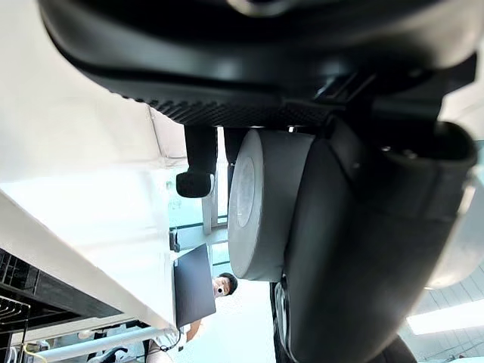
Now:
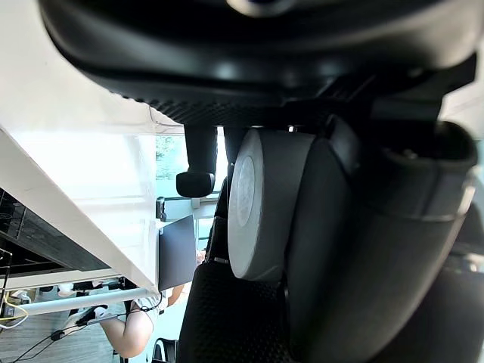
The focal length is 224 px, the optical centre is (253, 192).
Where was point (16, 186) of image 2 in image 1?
[30, 251]
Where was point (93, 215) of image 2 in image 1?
[109, 267]
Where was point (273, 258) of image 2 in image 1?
on the gripper
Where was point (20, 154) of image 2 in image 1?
[32, 221]
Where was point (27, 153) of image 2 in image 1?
[40, 219]
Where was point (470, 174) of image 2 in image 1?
on the gripper
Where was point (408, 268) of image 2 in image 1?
on the gripper
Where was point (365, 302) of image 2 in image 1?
on the gripper
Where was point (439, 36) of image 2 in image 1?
on the gripper
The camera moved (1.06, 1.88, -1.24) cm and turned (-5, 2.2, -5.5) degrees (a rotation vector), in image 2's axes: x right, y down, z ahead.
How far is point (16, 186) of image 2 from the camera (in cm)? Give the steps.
Match in image 1: (30, 251)
Lens distortion: small
Without the rotation = (30, 251) rotated by (5, -2.2, 5.5) degrees = (12, 210)
Disparity in y = 210 - 186 = 24 px
Pixels from centre = 210 - 192 = 18 px
Depth = (focal length * move down - pixels from centre * move ahead) / disparity = (224 * 1.88 - 18 * (-1.24)) / 24 = (421.12 - (-22.32)) / 24 = 443.44 / 24 = 18.5 cm
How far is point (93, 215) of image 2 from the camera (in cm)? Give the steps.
Match in image 1: (109, 267)
Lens distortion: small
Without the rotation = (109, 267) rotated by (5, -2.2, 5.5) degrees = (94, 233)
Disparity in y = 233 - 215 = 18 px
Pixels from centre = 233 - 192 = 41 px
Depth = (focal length * move down - pixels from centre * move ahead) / disparity = (224 * 1.88 - 41 * (-1.24)) / 18 = (421.12 - (-50.84)) / 18 = 471.96 / 18 = 26.2 cm
